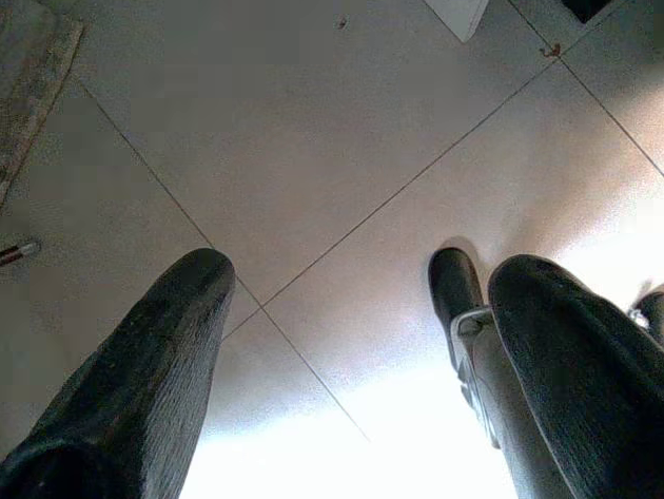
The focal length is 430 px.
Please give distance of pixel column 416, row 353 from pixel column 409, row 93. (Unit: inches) 14.9
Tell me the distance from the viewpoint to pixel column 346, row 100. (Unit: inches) 24.7
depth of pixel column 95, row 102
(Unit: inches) 27.3
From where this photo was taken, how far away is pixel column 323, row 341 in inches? 25.4
